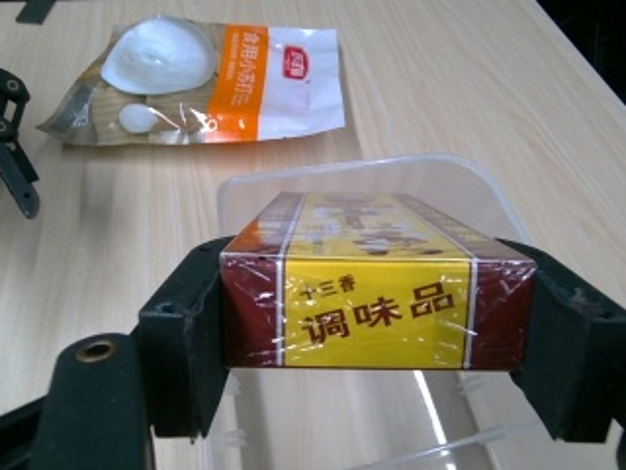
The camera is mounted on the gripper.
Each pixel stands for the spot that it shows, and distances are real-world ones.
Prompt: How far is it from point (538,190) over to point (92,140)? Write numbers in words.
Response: thirteen inches

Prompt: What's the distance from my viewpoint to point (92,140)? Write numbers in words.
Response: twelve inches

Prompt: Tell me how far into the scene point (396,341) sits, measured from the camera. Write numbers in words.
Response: three inches

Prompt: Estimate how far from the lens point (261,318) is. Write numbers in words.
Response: three inches

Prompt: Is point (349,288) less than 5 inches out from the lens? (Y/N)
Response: Y

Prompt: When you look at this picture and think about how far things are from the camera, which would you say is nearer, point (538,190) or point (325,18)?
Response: point (538,190)

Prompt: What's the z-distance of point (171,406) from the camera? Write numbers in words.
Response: three inches

